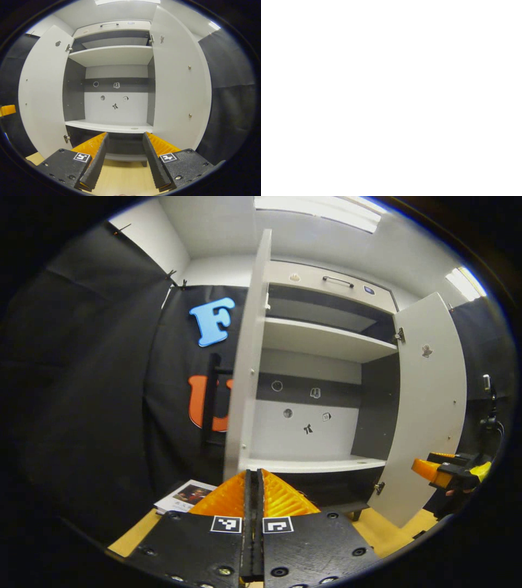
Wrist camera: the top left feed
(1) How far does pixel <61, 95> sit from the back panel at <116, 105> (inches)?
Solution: about 8.8 in
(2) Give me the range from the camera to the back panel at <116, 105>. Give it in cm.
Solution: about 36.1 cm
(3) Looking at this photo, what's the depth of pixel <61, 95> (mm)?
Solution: about 213 mm
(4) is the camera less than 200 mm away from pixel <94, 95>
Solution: nope
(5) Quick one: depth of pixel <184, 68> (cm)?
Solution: about 7.8 cm
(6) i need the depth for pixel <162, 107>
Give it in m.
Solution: about 0.151 m
